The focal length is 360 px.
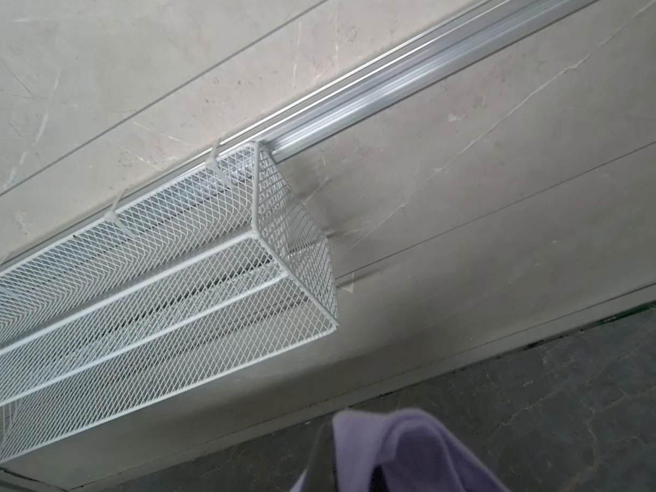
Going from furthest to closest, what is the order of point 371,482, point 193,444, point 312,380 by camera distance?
point 193,444 → point 312,380 → point 371,482

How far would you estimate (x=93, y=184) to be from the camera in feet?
1.075

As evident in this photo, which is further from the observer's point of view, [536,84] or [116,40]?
[536,84]

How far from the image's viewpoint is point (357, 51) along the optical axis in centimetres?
26.3

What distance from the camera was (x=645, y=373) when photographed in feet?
1.381

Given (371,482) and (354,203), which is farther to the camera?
(354,203)

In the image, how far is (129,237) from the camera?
1.109 feet

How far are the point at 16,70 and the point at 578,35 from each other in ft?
1.368

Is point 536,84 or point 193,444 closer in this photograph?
point 536,84

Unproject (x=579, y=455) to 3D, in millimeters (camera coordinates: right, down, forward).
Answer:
(290, 226, 404)

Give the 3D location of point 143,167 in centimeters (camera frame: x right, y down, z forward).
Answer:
(-15.8, -6.4, 31.8)

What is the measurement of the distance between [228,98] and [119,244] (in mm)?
166

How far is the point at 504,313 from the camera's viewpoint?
19.31 inches

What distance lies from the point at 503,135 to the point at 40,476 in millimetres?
949

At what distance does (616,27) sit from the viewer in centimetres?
26.3

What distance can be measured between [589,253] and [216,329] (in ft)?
1.417

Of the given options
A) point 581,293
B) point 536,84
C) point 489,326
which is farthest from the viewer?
point 489,326

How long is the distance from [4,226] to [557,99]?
1.678 ft

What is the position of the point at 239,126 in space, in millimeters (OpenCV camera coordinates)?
(-72, -92, 298)

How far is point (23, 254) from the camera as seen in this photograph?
35.9cm

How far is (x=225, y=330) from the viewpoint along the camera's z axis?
0.361 meters

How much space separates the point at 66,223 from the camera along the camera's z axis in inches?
13.88
